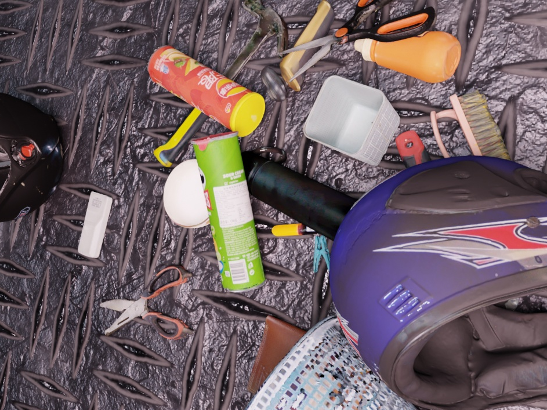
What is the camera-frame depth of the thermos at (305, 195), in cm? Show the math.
Opposite edges: (242, 154), (348, 211)
True span across the view ≈ 18.0 cm
Span in the image = √((348 - 242)² + (211 - 154)²) = 120 px
Focal length ≈ 530 px
Distance from the camera = focal length · true span / span in the image = 530 · 18.0 / 120 = 79.5 cm
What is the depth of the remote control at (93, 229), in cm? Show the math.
Opposite edges: (102, 194), (88, 257)
True span across the view ≈ 12.6 cm
Span in the image = √((102 - 88)² + (257 - 194)²) = 65 px
Distance from the camera = focal length · true span / span in the image = 530 · 12.6 / 65 = 102.7 cm
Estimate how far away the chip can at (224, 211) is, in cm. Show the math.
Opposite edges: (214, 134), (247, 290)
True span across the view ≈ 24.0 cm
Span in the image = √((247 - 214)² + (290 - 134)²) = 159 px
Distance from the camera = focal length · true span / span in the image = 530 · 24.0 / 159 = 80.0 cm
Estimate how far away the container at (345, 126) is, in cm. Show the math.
Opposite edges: (314, 101), (393, 136)
True span across the view ≈ 12.0 cm
Span in the image = √((393 - 314)² + (136 - 101)²) = 86 px
Distance from the camera = focal length · true span / span in the image = 530 · 12.0 / 86 = 74.0 cm
